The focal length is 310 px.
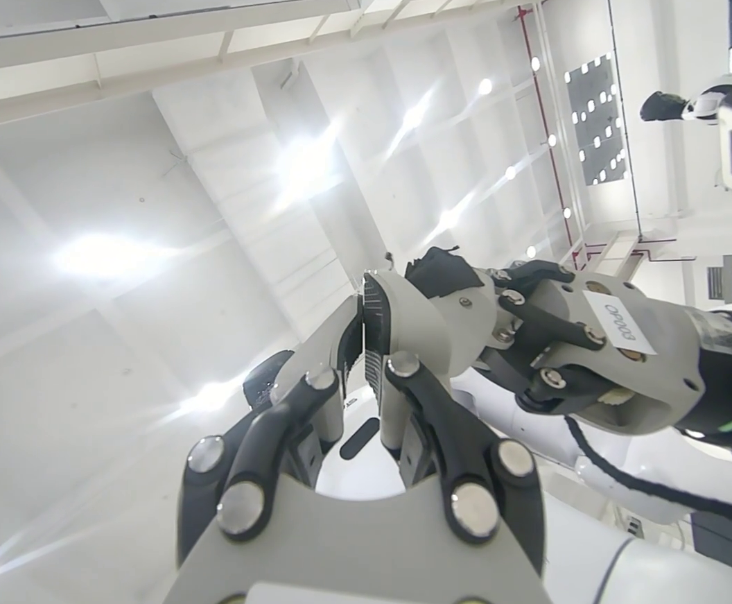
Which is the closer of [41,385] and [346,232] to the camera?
[41,385]

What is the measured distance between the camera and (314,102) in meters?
2.85

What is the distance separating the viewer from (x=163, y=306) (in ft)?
7.66

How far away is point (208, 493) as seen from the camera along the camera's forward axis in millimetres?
70

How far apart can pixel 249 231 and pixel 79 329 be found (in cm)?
130.1

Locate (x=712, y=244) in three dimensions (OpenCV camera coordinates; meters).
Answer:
(4.970, -0.840, 4.452)

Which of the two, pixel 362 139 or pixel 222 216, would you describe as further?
pixel 362 139

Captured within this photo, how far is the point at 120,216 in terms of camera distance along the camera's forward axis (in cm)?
213.1

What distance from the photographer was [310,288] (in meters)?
2.83

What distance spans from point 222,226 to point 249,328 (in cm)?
89.2

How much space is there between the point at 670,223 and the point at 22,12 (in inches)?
287.79

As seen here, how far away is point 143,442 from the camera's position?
228.1 cm

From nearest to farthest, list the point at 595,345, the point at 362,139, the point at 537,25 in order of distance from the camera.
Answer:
the point at 595,345 < the point at 362,139 < the point at 537,25

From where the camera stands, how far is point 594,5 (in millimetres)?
3967

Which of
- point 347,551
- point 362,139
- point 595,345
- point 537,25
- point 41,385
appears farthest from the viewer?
point 537,25

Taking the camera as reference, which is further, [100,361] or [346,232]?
[346,232]

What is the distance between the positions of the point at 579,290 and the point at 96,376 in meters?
2.83

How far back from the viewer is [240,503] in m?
0.06

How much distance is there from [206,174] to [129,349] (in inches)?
54.79

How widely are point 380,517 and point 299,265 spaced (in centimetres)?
277.9

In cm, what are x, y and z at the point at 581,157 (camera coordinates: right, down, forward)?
(355.3, -240.9, 503.8)

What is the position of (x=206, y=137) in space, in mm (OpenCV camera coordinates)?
(-1186, -1228, 2226)

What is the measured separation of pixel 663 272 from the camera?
5.04 meters
